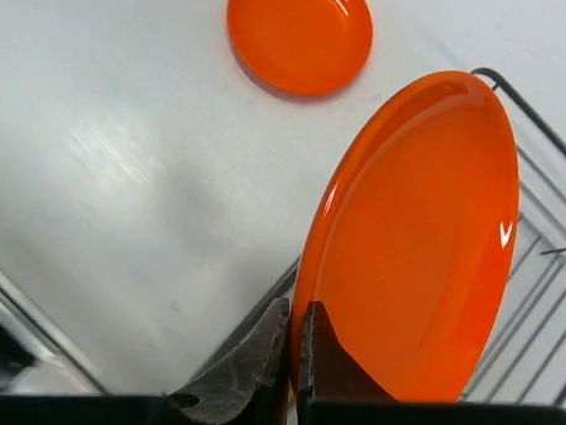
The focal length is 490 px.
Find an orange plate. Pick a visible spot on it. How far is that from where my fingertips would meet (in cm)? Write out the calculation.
Where the fingertips would meet: pixel (298, 312), depth ≈ 14.9 cm
Orange plate: pixel (299, 20), depth ≈ 49.7 cm
Forward = object depth - fingertip depth = 49.7 - 14.9 = 34.8 cm
Right of the fingertips ≈ -1.3 cm
Down from the fingertips ≈ -25.7 cm
Total distance = √(forward² + right² + down²) = √(34.8² + (-1.3)² + (-25.7)²) = 43.3 cm
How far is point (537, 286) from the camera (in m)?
0.55
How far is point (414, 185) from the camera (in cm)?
19.3
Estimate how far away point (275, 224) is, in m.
0.48
